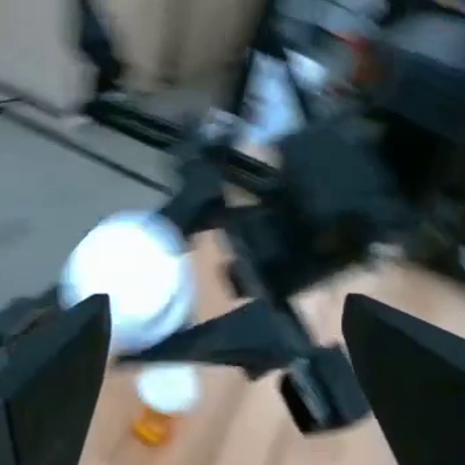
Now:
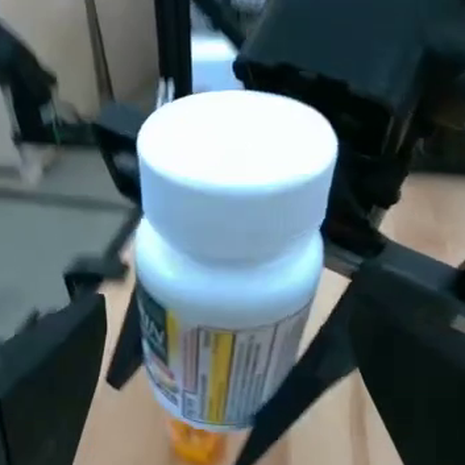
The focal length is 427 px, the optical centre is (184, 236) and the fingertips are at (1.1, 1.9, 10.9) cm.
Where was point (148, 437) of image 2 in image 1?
[113, 412]
